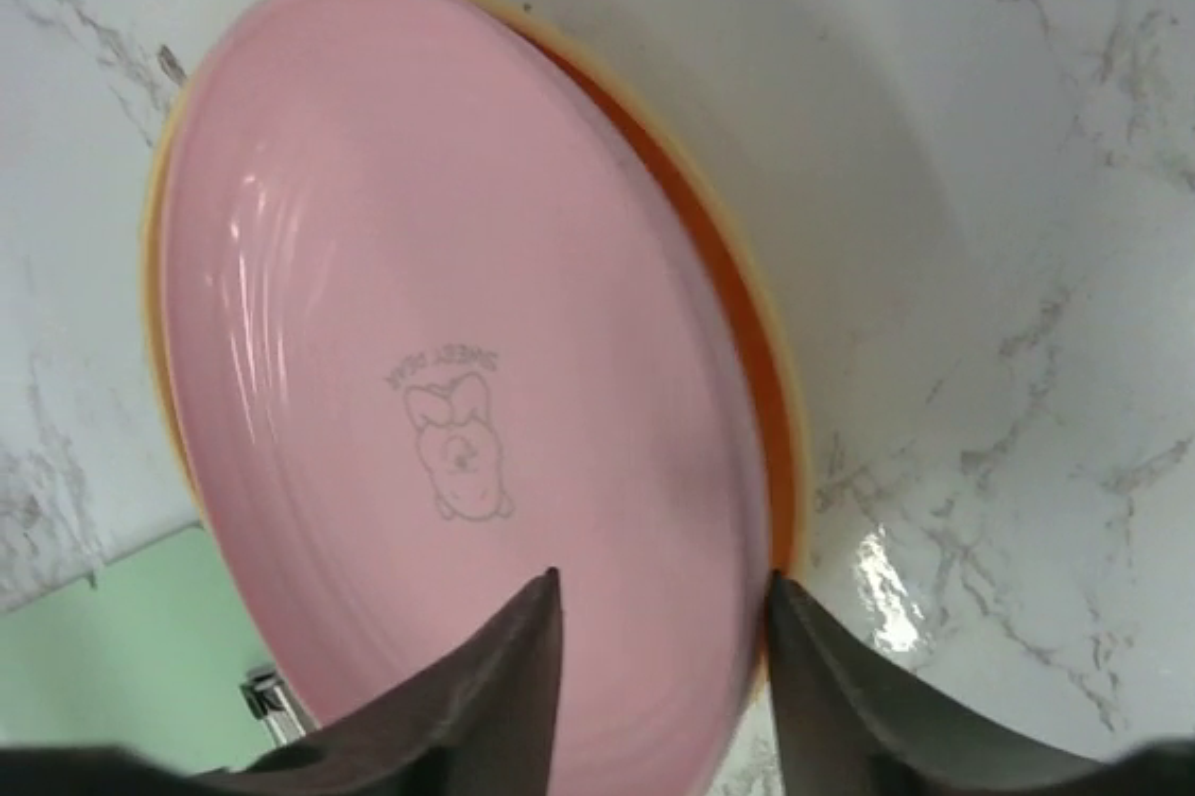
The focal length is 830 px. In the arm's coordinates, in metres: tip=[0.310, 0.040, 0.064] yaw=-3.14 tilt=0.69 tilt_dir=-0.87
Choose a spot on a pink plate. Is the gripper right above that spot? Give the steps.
Pink plate: at (455, 370)
Going straight down, the gripper lands at: (716, 548)
Gap right in the image ≈ -0.077 m
Gap up in the image ≈ 0.026 m
Image right, in the arm's axes = (cos(yaw), sin(yaw)) = (cos(-3.14), sin(-3.14)) = (-1.000, -0.002)
Image up, in the arm's axes = (-sin(yaw), cos(yaw)) = (0.002, -1.000)
Move = gap right × image right + gap up × image up = -0.077 × (-1.000, -0.002) + 0.026 × (0.002, -1.000) = (0.077, -0.026) m
Goal = tip + move = (0.310, 0.040) + (0.077, -0.026) = (0.387, 0.014) m
Length of the move = √(0.077² + (-0.026)²) = 0.081 m
Lined up (within 0.02 m)? 0.081 ≥ 0.02, so no
